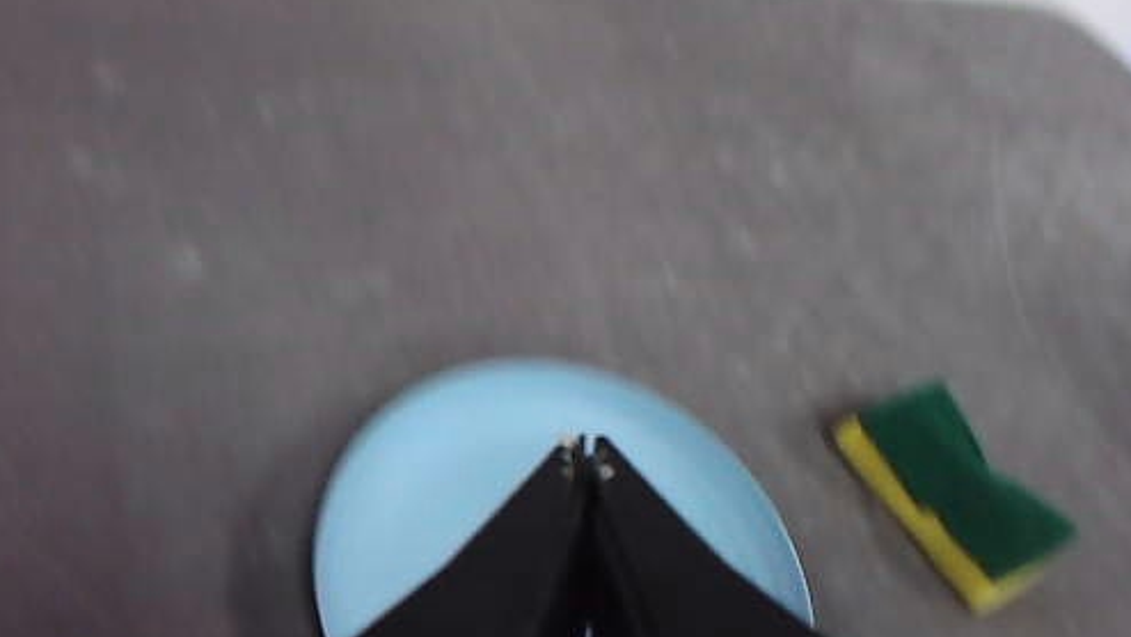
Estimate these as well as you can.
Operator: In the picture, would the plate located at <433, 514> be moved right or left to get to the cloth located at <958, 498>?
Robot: right
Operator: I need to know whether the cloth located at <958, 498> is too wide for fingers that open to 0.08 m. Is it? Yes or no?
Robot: no
